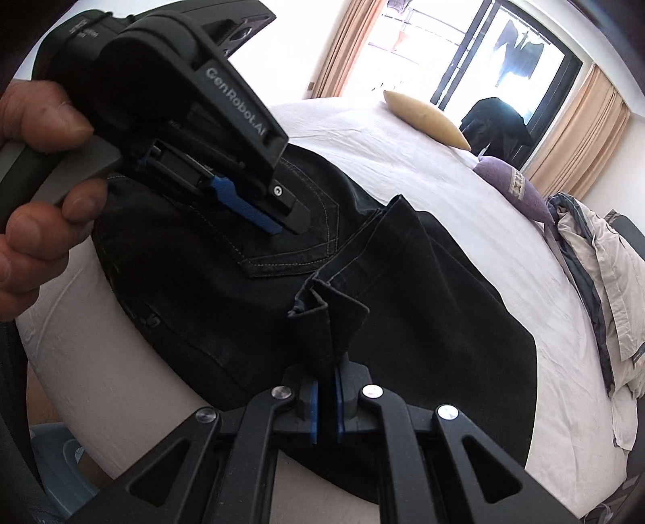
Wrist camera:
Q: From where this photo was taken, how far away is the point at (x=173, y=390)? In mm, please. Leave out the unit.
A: 123
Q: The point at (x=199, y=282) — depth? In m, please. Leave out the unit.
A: 0.158
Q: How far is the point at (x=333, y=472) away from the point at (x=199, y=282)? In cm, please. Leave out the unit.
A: 15.6
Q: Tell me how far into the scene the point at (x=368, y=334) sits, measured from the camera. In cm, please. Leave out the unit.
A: 18.2
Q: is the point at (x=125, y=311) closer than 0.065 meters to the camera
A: No
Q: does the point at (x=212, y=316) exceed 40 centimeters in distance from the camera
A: No
